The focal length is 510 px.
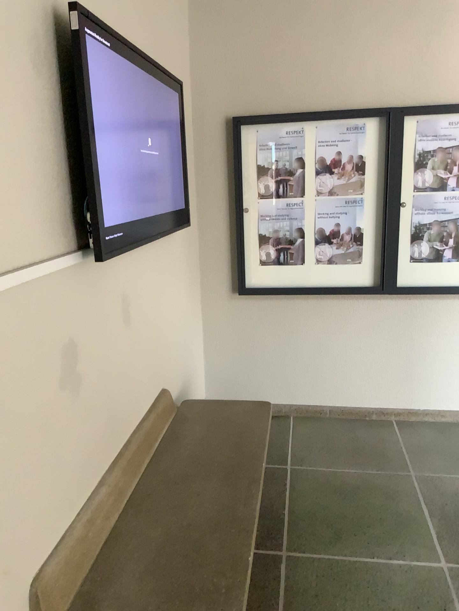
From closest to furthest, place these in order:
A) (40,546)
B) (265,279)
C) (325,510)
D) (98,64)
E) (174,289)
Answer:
(40,546) → (98,64) → (325,510) → (174,289) → (265,279)

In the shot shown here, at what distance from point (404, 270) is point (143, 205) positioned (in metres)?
1.92

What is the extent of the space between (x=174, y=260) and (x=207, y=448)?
1.07 metres

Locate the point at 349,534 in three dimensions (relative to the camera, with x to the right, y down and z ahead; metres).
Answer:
(0.55, 1.08, 2.34)

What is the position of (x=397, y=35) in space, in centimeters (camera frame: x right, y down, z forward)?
(97, -152, 294)

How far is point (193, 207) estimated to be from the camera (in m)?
3.36

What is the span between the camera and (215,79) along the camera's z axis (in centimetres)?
314

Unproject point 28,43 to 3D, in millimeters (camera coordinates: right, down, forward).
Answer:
(-524, -672, 1337)

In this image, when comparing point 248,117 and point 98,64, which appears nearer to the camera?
point 98,64

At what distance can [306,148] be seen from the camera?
3.16 metres

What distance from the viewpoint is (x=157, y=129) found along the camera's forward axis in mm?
2223

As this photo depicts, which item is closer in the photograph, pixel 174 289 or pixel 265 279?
pixel 174 289

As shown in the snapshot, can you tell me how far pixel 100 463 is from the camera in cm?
183

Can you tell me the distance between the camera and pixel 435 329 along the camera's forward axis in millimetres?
3316

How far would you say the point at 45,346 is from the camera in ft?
4.68

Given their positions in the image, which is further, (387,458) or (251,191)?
(251,191)

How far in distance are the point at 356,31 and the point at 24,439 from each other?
2844 millimetres

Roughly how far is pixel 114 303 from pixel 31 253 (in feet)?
2.13

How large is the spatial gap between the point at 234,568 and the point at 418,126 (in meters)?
2.61

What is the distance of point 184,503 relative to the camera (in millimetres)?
1872

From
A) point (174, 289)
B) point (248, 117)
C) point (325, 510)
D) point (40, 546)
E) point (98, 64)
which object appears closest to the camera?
point (40, 546)

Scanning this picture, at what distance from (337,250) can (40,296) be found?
7.41 feet

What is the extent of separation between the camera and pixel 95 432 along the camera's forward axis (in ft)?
5.83
